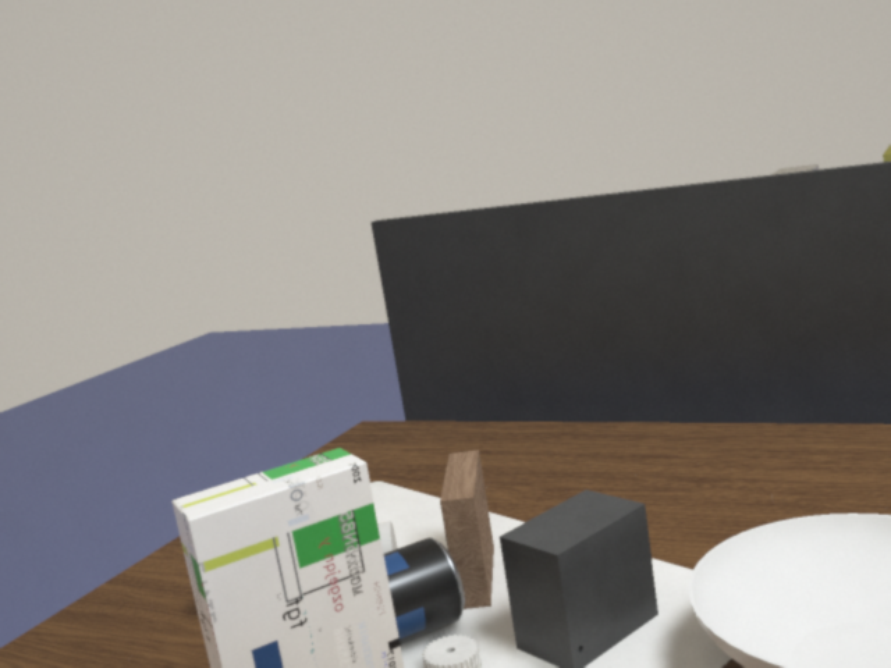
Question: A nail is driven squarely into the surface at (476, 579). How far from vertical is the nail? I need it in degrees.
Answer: 90

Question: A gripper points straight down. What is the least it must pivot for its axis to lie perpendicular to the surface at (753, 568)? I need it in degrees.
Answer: 48

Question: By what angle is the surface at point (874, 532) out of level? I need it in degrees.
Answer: 62

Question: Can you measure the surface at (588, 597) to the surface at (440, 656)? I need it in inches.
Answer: 4

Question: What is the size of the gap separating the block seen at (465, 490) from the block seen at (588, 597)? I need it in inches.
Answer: 2

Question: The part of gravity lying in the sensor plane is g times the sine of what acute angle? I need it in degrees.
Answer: 78

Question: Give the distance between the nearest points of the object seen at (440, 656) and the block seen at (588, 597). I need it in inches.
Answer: 1

